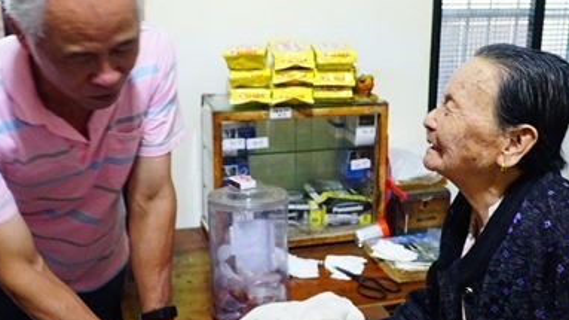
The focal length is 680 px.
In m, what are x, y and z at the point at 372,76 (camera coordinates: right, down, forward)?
(0.28, -0.27, 2.18)

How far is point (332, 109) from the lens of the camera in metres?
1.95

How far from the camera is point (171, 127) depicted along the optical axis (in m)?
1.51

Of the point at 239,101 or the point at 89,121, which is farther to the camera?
the point at 239,101

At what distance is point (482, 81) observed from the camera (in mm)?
1053

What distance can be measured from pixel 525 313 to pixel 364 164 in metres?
1.12

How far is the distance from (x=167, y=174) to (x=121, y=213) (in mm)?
191

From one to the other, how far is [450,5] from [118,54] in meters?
1.59

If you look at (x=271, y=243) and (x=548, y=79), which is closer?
(x=548, y=79)

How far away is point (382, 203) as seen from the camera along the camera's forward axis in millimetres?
2061

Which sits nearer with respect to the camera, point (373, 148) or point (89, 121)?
point (89, 121)

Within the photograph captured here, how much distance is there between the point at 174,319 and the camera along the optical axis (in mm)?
1476

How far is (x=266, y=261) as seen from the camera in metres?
1.52

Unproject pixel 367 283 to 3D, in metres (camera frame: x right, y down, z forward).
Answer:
(0.21, 0.32, 1.72)

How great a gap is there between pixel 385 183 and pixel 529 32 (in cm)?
97

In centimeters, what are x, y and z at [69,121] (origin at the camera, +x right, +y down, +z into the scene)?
(-41, -7, 135)

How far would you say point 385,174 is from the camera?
2.06 m

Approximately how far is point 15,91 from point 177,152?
0.94 metres

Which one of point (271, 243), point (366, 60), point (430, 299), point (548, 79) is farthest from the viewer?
point (366, 60)

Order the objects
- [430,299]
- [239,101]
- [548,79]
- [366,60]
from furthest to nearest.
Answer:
1. [366,60]
2. [239,101]
3. [430,299]
4. [548,79]

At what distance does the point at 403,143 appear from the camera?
2.36 metres

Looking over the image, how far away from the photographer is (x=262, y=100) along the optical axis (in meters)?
1.92

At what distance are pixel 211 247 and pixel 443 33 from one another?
129 centimetres
